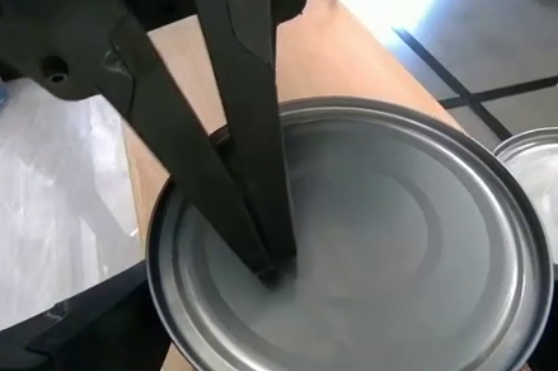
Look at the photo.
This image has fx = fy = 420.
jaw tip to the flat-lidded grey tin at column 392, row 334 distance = 1.2 in.
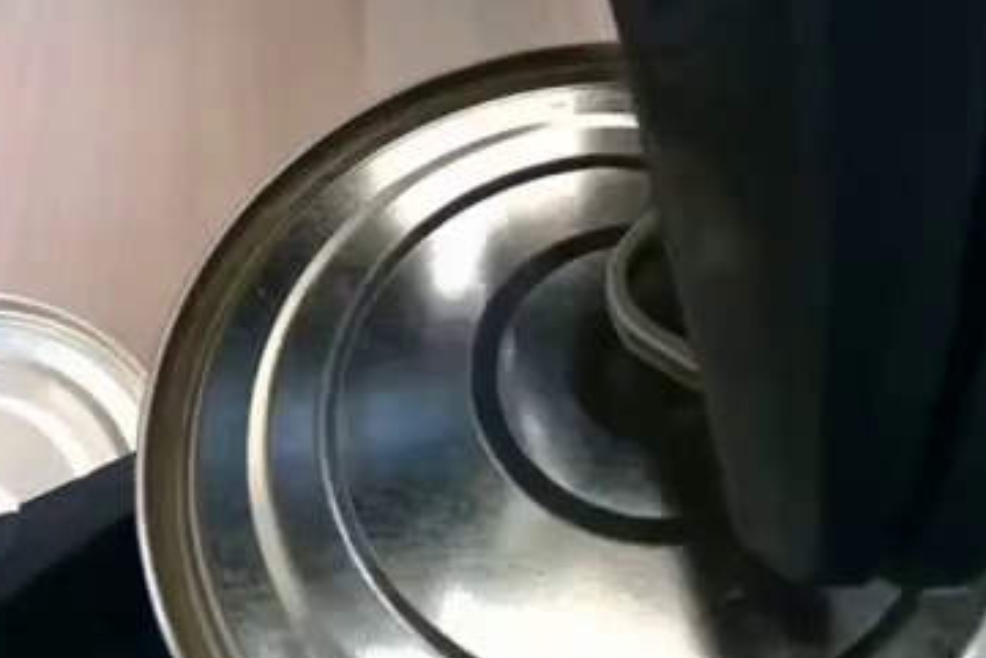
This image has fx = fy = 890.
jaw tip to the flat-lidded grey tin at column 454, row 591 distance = 1.6 in.
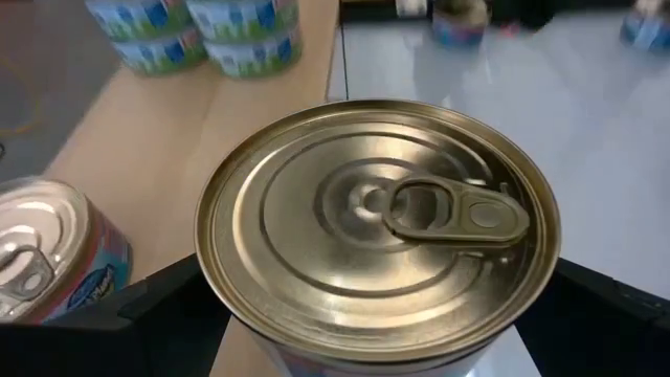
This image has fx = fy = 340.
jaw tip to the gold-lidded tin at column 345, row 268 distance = 1.4 in.
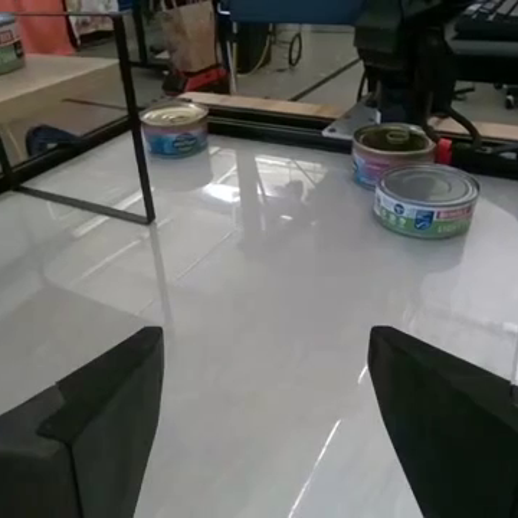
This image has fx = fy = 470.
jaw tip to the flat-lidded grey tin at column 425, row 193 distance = 13.3 in.
